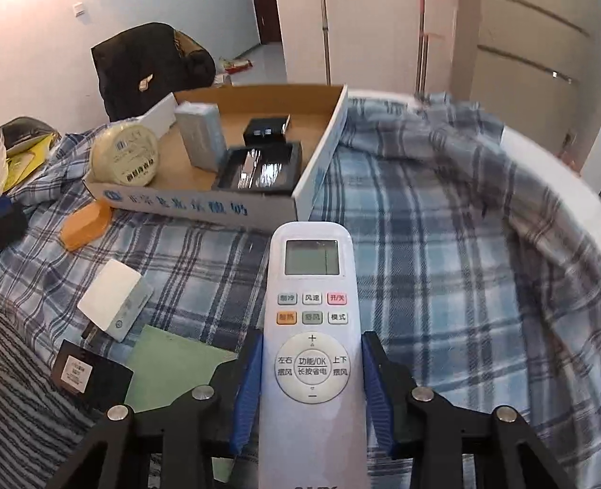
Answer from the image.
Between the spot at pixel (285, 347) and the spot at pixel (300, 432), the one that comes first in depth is the spot at pixel (300, 432).
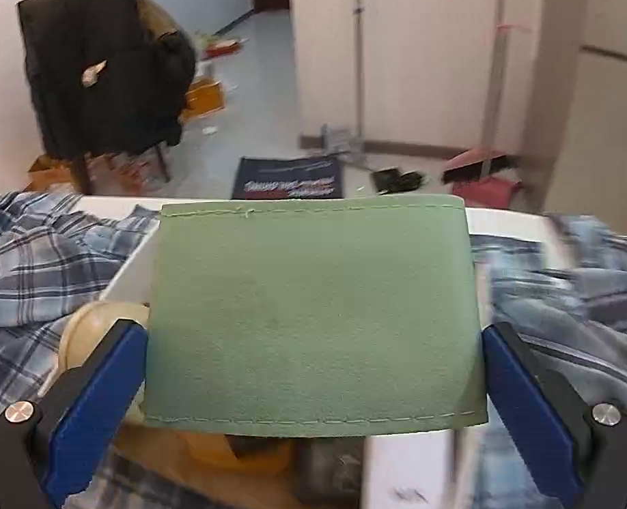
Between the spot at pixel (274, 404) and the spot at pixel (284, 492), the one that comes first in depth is the spot at pixel (274, 404).
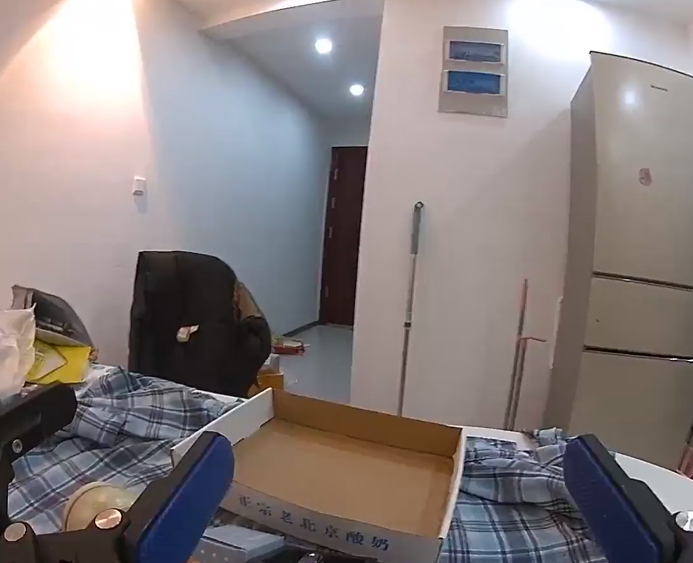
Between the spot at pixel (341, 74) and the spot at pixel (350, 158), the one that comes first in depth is the spot at pixel (341, 74).
